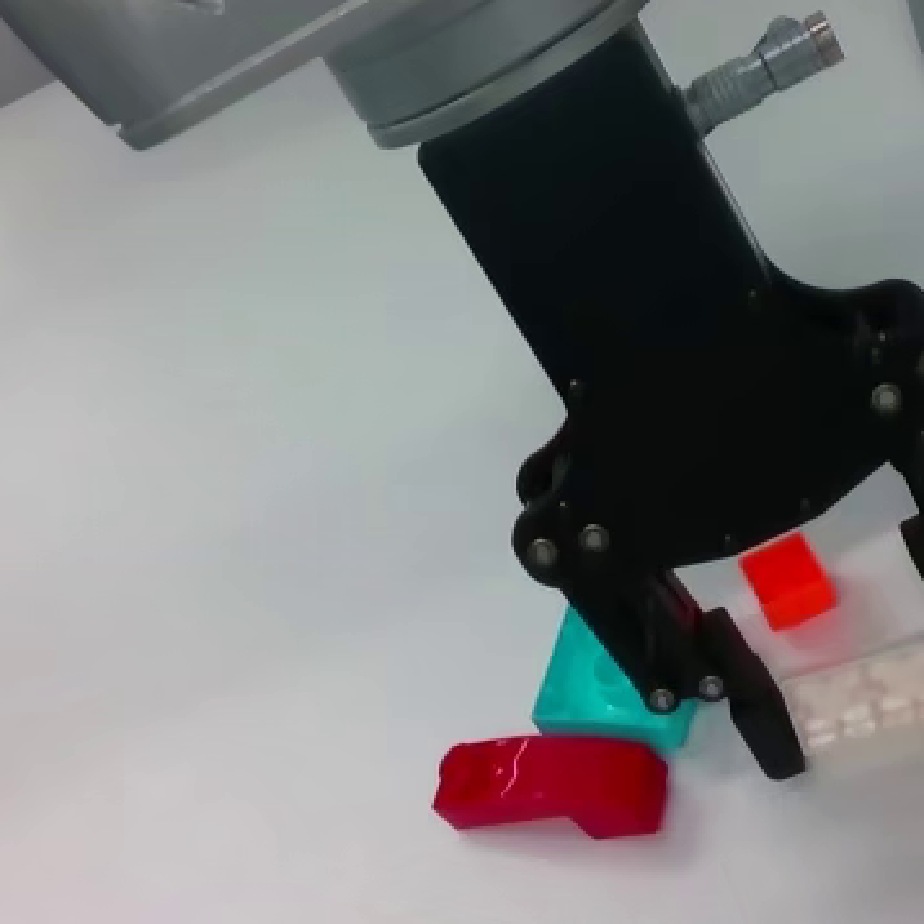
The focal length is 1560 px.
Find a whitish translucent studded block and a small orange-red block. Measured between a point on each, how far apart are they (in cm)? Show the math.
Whitish translucent studded block: pixel (868, 695), depth: about 31.8 cm
Small orange-red block: pixel (785, 579), depth: about 33.3 cm
Gap in the image plane: about 2.5 cm
Depth gap = 33.3 - 31.8 = 1.5 cm
Straight-line distance = sqrt(gap in the image plane^2 + depth gap^2) = sqrt(2.5^2 + 1.5^2) = 2.9 cm
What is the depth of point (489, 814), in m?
0.32
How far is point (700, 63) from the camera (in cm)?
51.0
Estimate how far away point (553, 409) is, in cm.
41.5
